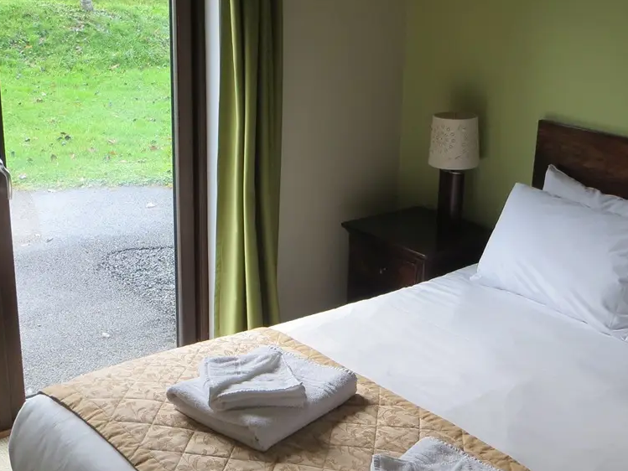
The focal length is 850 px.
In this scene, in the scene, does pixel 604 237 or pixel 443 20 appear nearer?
pixel 604 237

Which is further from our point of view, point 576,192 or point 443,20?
point 443,20

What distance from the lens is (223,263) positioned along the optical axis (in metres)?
3.39

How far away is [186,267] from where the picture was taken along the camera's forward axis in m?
3.49

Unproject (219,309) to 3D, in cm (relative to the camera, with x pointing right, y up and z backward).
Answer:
(-38, -30, -345)

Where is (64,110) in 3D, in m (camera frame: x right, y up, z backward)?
(-0.89, 0.45, -3.06)

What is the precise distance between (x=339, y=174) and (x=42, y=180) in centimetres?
126

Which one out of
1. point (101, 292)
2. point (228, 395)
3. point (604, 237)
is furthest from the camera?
point (101, 292)

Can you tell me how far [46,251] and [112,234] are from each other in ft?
0.84

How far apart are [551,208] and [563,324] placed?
44cm

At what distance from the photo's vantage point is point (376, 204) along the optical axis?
12.7 feet

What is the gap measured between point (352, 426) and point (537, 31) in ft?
5.98

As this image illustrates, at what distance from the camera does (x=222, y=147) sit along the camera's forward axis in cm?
325

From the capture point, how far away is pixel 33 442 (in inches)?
84.0

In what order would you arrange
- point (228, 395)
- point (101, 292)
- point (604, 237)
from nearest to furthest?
1. point (228, 395)
2. point (604, 237)
3. point (101, 292)

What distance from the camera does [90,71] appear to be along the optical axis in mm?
3077

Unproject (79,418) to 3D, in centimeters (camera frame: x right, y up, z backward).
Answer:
(-58, -45, -212)

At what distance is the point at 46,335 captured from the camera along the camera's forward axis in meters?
3.28

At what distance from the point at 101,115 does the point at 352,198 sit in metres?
1.19

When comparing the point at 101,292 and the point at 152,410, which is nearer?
the point at 152,410

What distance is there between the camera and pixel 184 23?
3214 millimetres

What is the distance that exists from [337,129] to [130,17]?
990 mm

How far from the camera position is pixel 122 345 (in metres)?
3.44
